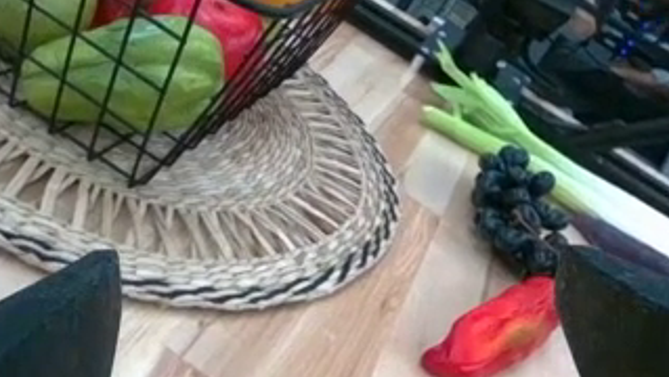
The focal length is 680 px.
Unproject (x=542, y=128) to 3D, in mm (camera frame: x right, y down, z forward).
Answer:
(225, -66, 764)

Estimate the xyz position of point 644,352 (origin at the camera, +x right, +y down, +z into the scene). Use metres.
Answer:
(0.038, 0.020, 0.088)

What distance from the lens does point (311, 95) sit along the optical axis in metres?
0.540

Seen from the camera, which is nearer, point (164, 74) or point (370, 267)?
point (164, 74)

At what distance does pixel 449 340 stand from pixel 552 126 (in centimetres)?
46.6

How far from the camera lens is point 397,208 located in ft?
1.533

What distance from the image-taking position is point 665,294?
0.289 ft

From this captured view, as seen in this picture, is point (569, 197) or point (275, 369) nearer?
point (275, 369)

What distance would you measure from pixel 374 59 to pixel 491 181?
23.9 cm

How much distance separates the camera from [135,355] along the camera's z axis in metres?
0.268

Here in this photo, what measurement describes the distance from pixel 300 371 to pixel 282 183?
0.138 meters

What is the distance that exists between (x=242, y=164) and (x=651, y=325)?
338 millimetres

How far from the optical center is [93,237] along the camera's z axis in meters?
0.296

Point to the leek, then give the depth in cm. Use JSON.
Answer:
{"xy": [498, 122], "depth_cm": 66.2}

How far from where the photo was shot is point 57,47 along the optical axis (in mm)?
336

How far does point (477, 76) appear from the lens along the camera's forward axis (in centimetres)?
70.4

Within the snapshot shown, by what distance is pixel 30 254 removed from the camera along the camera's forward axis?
272 millimetres
